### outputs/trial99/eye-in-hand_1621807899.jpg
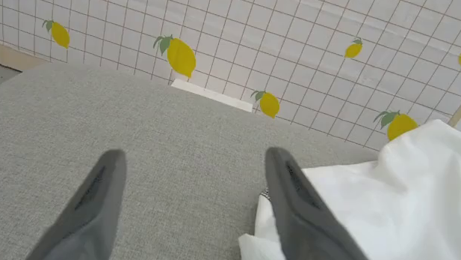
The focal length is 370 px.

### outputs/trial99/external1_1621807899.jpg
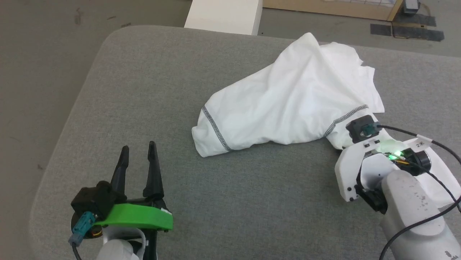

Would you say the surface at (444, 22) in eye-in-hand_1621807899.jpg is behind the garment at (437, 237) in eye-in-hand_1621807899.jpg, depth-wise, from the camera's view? Yes
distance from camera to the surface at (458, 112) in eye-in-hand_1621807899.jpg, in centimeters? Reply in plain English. About 94.6 centimeters.
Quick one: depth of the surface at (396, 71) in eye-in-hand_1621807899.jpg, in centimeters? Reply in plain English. About 91.6 centimeters from the camera.
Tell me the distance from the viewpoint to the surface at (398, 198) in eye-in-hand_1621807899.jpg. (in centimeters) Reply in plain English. Estimated at 31.7 centimeters.
